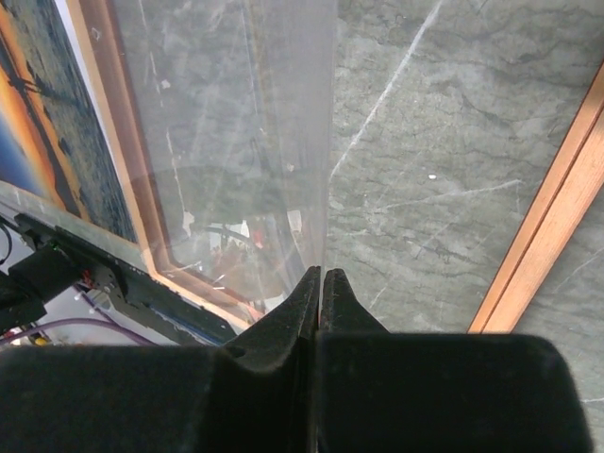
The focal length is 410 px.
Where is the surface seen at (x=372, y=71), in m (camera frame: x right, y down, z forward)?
(0.037, -0.082, 0.213)

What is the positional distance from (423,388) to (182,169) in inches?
13.54

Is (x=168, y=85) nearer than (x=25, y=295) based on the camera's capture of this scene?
Yes

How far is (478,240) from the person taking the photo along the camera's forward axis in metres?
0.23

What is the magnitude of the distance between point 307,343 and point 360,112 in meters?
0.18

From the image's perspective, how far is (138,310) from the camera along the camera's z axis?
0.58 m

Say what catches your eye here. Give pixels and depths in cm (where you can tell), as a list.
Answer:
- clear pane (239,142)
- frame rail (588,160): 17.3 cm

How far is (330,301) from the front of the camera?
104 millimetres

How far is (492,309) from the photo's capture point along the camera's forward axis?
0.828 feet

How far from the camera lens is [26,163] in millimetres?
502

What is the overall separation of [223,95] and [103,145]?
16.7 centimetres

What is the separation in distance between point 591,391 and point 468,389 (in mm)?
298

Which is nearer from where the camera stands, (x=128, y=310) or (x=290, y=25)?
(x=290, y=25)

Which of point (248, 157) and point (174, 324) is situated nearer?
point (248, 157)

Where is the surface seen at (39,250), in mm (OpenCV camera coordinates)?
(-343, 32, 572)

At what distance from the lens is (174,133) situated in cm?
33.1

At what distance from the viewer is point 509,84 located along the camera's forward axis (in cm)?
18.0

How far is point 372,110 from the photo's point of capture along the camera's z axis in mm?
226
